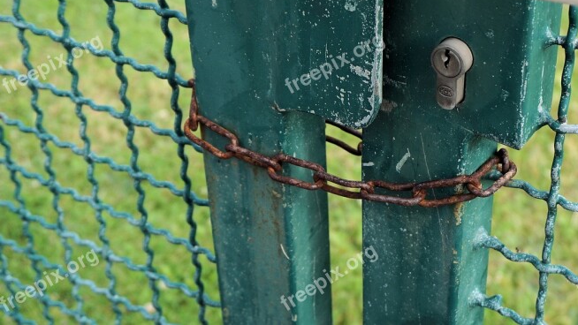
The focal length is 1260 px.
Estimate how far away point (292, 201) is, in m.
0.664
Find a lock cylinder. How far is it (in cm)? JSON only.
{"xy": [451, 71], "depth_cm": 57.0}
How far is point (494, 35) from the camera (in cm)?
55.5
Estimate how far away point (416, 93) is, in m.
0.595
